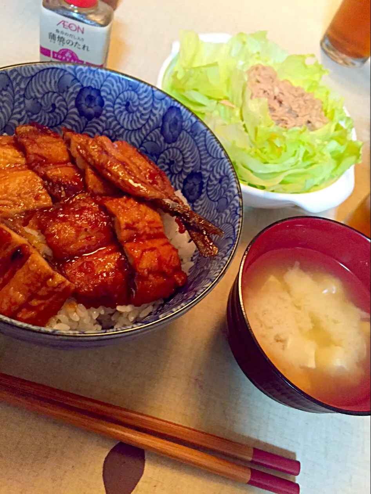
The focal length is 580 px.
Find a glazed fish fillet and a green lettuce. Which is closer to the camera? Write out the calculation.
Glazed fish fillet: pixel (145, 184), depth ≈ 40.0 cm
Green lettuce: pixel (252, 117), depth ≈ 50.2 cm
Compare the depths: 40.0 < 50.2
Closer: glazed fish fillet
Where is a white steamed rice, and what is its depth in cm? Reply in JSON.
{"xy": [122, 312], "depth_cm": 39.0}
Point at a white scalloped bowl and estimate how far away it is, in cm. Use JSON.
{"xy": [278, 198], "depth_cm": 46.8}
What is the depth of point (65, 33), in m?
0.475
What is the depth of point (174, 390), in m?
0.411
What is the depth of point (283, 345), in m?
0.423
